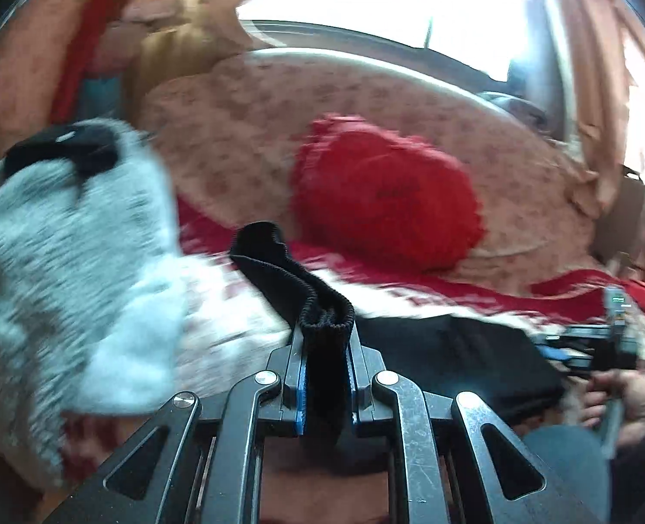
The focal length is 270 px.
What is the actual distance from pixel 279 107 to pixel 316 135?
0.180 meters

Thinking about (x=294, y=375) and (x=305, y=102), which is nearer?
(x=294, y=375)

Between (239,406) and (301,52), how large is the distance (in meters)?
0.834

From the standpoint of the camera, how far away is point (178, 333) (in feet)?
0.688

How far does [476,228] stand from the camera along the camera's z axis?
1.760 feet

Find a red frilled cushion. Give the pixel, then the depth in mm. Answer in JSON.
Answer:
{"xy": [383, 189], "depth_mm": 480}

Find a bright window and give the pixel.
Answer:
(392, 12)

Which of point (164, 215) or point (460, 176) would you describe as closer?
point (164, 215)

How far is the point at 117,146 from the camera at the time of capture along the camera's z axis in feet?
0.942

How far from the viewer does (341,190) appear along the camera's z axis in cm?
48.1

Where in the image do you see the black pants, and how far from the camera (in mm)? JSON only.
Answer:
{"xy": [448, 349], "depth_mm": 237}

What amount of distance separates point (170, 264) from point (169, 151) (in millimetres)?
472

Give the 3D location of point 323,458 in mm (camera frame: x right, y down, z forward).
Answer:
(1, 140, 152)

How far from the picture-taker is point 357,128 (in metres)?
0.488

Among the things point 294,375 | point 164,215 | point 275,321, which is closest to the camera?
point 294,375

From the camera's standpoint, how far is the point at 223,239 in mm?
434

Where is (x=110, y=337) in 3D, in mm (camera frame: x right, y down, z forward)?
(-189, 67, 174)

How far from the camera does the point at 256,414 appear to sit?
6.3 centimetres

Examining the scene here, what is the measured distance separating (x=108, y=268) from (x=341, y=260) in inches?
12.85

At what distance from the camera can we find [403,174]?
1.571 ft
